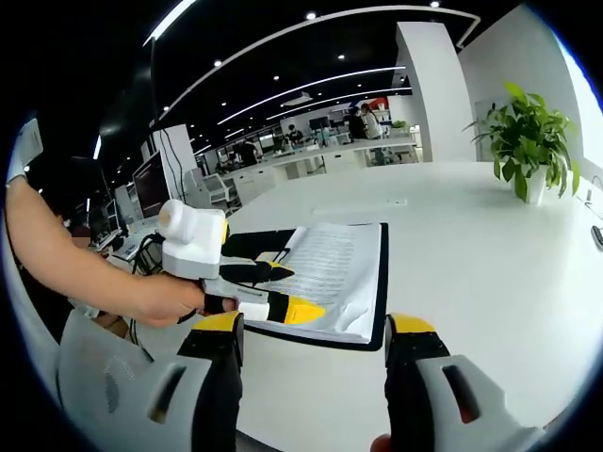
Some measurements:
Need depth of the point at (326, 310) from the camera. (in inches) 10.0
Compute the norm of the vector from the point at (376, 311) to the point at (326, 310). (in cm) 6.8
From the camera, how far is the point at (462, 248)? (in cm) 29.2
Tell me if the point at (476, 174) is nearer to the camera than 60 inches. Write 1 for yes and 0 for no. 1
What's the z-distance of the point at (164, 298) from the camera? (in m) 0.157
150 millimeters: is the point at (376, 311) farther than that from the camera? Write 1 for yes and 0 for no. 1
